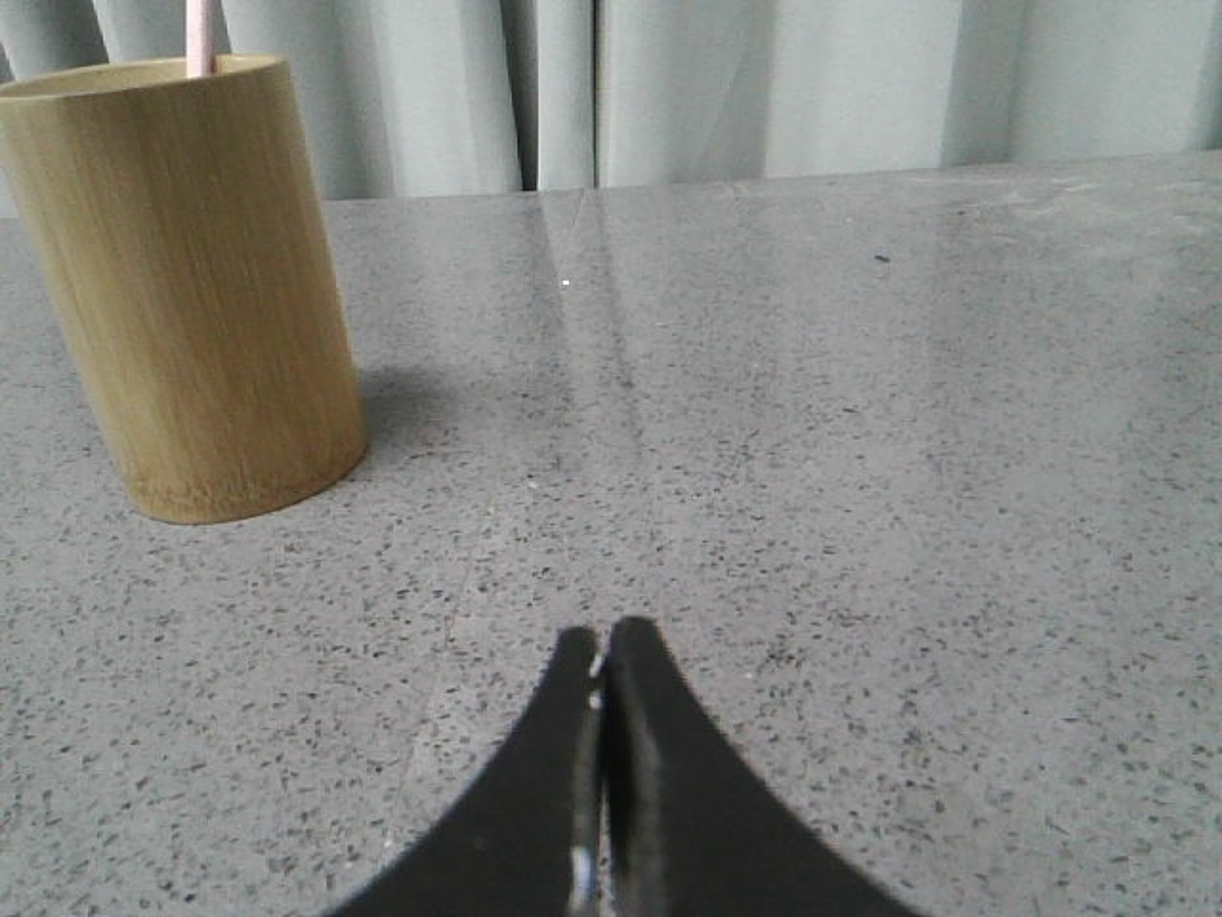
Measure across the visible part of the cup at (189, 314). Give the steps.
Physical size ≈ 14.8 cm
Edge pixels: (132, 63), (236, 517)
Size in the image = sqrt((236 - 132)^2 + (517 - 63)^2) = 466 px
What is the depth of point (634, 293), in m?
0.462
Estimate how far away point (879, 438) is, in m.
0.316
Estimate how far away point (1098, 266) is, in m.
0.449
